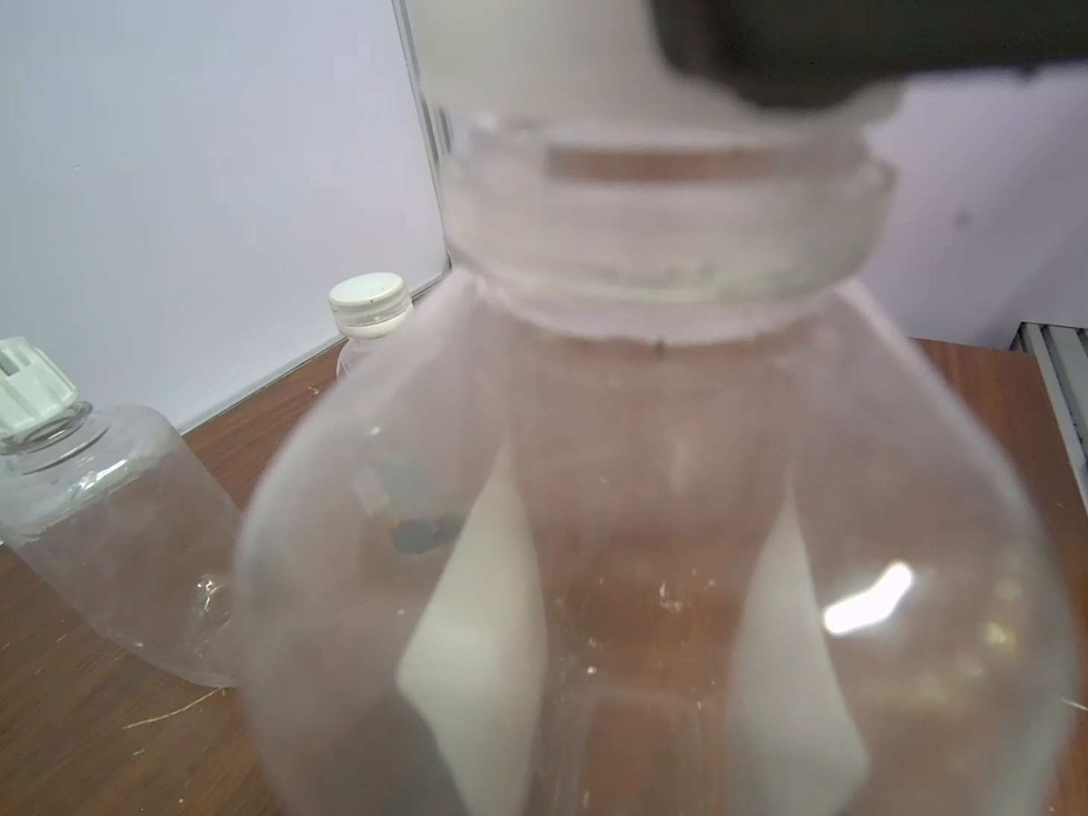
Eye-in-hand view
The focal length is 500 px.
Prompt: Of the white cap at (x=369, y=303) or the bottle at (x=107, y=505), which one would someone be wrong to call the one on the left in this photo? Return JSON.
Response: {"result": "the white cap"}

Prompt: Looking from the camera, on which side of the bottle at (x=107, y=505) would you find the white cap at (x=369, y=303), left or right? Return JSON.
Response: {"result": "right"}

